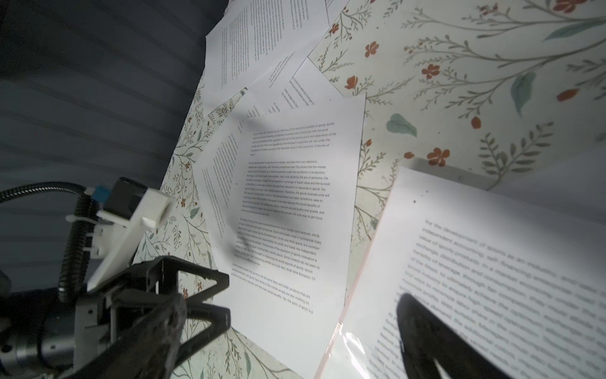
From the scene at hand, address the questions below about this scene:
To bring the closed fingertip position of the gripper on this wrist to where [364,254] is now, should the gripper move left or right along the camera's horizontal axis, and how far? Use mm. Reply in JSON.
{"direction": "right", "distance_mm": 72}

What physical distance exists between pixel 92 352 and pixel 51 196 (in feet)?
1.533

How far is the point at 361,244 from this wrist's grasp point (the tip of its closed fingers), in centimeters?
14.0

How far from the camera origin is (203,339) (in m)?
0.161

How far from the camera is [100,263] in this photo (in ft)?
0.625

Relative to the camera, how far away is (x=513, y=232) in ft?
0.496

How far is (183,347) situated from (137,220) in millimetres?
104

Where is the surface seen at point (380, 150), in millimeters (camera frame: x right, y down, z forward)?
(90, -33, 221)

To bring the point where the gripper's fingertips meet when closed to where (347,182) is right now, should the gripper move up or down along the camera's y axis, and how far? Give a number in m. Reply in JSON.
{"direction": "up", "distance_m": 0.053}

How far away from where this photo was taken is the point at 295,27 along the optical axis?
0.331 meters

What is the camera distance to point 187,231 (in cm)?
41.2

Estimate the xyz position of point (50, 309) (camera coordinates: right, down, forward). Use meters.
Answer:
(-0.188, 0.090, 0.163)

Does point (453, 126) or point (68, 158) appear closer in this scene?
point (453, 126)

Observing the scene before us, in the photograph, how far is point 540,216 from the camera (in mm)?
144

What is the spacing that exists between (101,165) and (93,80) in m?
0.166

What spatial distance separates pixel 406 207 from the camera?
0.618 feet

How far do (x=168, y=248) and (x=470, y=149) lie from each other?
0.511m

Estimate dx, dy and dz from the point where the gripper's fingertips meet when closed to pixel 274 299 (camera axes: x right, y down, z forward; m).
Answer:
(-0.023, 0.084, 0.171)

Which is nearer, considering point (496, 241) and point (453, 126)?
point (496, 241)

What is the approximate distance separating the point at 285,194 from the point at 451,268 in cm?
18.6

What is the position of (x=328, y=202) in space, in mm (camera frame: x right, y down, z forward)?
(40, 19, 245)

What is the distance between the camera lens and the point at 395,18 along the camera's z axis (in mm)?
236

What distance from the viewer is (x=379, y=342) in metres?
0.190

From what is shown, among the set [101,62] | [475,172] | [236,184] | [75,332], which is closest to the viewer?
[75,332]

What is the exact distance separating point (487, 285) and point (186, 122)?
55.8cm

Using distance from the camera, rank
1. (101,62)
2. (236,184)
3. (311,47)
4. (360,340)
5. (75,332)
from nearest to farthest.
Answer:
(75,332), (360,340), (311,47), (236,184), (101,62)

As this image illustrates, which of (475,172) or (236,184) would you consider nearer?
(475,172)
